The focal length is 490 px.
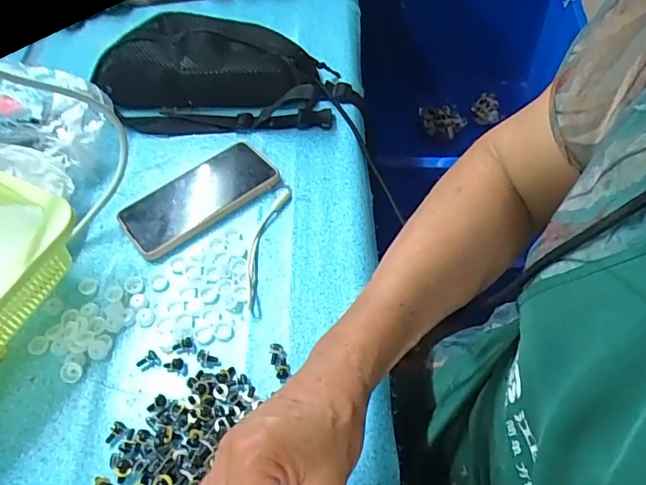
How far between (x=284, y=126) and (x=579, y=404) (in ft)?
1.427

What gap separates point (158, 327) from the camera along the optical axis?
43.6 centimetres

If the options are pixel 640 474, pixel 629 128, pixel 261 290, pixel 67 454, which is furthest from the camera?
pixel 261 290

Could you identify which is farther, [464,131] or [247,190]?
[464,131]

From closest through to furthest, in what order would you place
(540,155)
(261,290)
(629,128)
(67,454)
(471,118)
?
1. (629,128)
2. (540,155)
3. (67,454)
4. (261,290)
5. (471,118)

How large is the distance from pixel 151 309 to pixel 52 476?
0.482 feet

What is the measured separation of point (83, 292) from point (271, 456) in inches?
11.88

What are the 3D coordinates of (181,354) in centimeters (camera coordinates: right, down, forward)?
(-12.1, 9.5, 41.9)

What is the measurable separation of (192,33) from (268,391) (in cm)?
40.1

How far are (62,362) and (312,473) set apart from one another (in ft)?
0.905

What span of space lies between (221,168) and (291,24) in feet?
0.783

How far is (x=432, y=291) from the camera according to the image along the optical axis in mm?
330

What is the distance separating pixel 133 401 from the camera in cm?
39.9

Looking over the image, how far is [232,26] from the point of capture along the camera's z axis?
57.6 cm

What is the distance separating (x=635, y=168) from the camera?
0.716ft

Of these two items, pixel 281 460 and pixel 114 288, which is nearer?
pixel 281 460

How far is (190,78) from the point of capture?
552mm

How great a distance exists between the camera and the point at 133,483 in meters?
0.357

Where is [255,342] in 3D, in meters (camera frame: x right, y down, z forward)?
(-0.058, 0.085, 0.422)

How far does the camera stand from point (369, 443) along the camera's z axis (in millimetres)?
369

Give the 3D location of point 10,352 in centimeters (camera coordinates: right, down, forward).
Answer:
(-27.5, 9.7, 43.2)

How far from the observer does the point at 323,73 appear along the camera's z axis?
590 millimetres

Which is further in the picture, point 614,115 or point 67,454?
point 67,454
